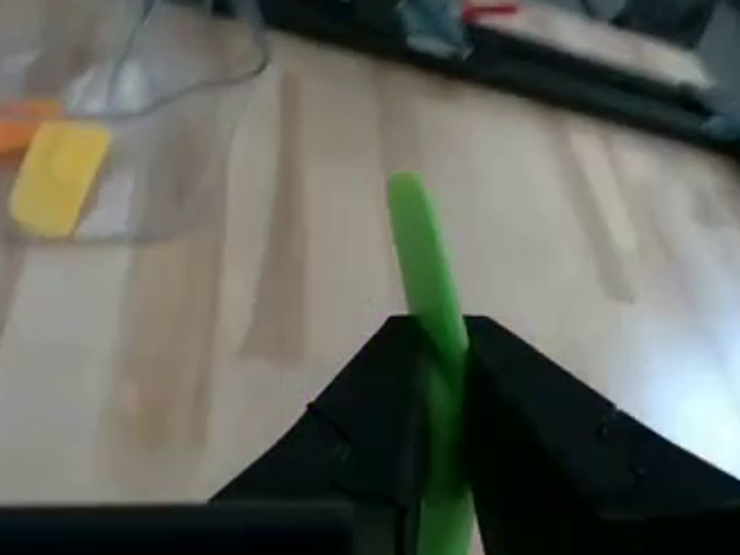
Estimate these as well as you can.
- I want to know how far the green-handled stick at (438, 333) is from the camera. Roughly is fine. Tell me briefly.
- About 10 cm from the camera.
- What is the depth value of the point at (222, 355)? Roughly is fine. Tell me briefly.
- 34 cm.
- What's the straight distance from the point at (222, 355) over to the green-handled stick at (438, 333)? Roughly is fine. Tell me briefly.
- Approximately 25 cm.
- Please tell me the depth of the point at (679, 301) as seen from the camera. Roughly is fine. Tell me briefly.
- Looks like 49 cm.
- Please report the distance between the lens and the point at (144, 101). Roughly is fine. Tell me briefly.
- 43 cm or so.
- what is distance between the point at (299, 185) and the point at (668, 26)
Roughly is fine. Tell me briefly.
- Straight line: 231 cm.
